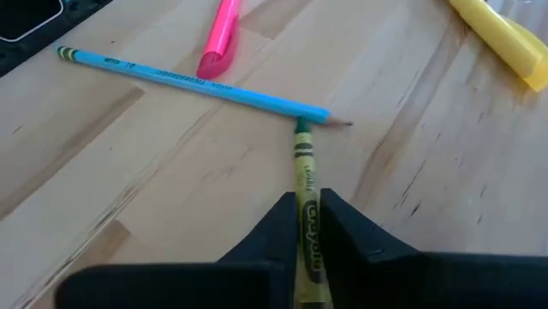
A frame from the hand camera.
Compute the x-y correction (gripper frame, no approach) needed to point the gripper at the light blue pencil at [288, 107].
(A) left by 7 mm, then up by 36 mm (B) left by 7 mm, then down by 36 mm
A
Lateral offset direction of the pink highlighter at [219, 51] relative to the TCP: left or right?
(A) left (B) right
A
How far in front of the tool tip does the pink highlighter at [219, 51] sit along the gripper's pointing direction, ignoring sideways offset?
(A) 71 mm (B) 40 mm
B
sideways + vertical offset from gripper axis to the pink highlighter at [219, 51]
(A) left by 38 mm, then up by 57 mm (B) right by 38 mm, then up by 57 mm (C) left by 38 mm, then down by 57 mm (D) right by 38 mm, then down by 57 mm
A
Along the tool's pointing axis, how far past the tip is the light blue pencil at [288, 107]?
10 mm
